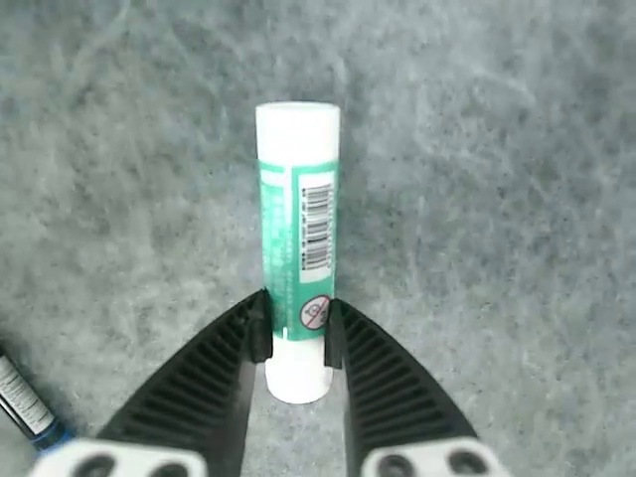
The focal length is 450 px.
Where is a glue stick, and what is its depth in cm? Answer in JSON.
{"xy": [296, 133], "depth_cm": 9.6}
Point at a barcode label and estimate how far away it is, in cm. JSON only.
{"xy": [316, 186], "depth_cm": 10.2}
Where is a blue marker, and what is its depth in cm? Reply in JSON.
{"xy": [21, 402], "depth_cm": 14.3}
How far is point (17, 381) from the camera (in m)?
0.142
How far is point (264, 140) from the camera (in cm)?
10.0
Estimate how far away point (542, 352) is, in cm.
14.4
